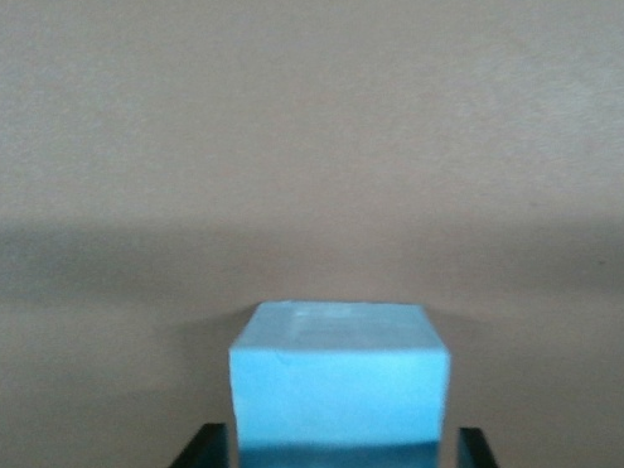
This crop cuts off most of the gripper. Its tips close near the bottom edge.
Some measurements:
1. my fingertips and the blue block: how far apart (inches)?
Roughly 1.5 in.
